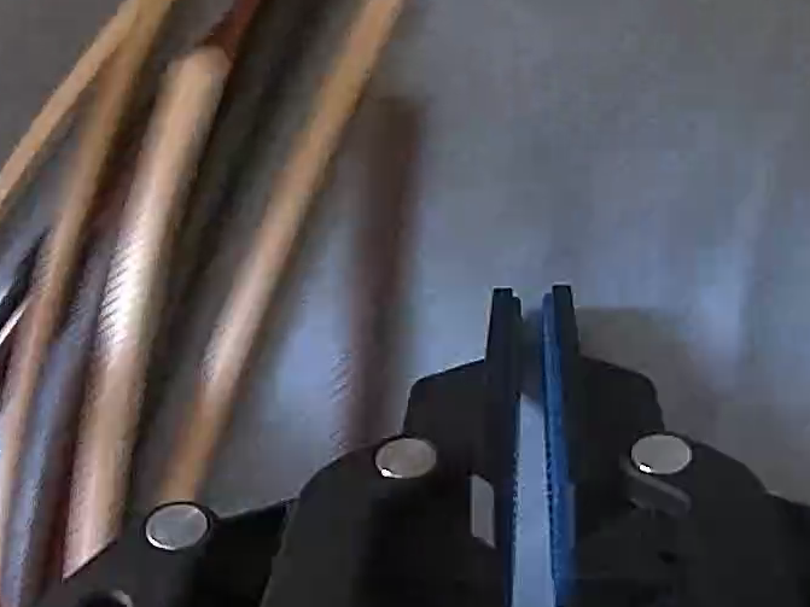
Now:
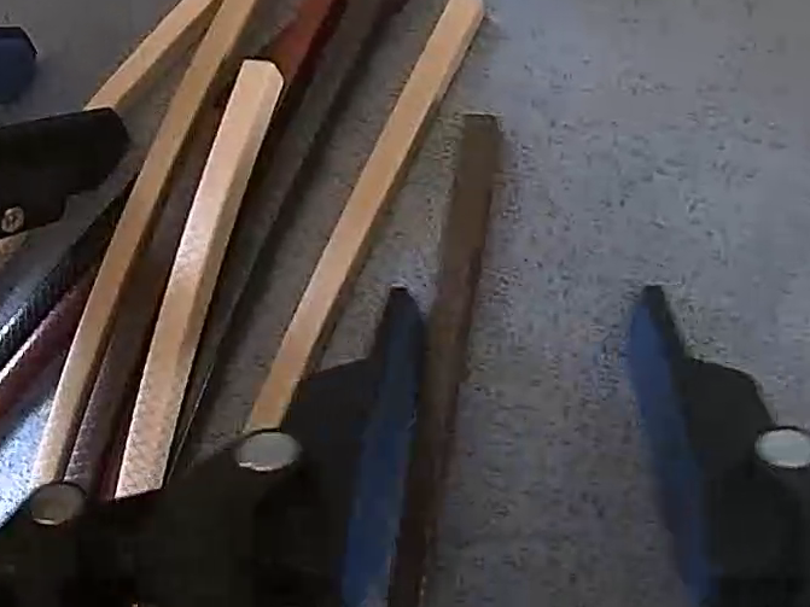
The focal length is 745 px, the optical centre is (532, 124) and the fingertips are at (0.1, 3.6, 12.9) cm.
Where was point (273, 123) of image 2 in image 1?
[215, 113]
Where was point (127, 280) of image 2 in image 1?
[73, 280]
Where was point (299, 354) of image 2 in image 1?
[239, 343]
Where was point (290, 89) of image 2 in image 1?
[227, 81]
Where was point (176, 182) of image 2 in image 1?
[118, 179]
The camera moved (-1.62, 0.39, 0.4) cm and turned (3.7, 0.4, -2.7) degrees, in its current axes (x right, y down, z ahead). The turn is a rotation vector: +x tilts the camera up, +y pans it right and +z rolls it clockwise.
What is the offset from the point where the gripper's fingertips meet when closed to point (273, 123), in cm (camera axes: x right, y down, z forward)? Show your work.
Match in image 1: (215, 113)
Lens distortion: too large to triangulate
Estimated depth ≈ 13.2 cm
Right of the camera ≈ -4.8 cm
Down from the camera ≈ 0.0 cm
Offset = (right, down, depth) − fingertips = (-4.8, 0.0, 13.2) − (0.1, 3.6, 12.9) = (-4.9, -3.6, 0.3) cm
Between the fingers? no
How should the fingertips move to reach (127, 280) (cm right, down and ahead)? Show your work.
Match in image 1: (73, 280)
Lens distortion: too large to triangulate
Estimated depth ≈ 11.9 cm
Right of the camera ≈ -7.4 cm
Down from the camera ≈ 2.8 cm
Offset = (right, down, depth) − fingertips = (-7.4, 2.8, 11.9) − (0.1, 3.6, 12.9) = (-7.5, -0.8, -1.0) cm
Between the fingers? no
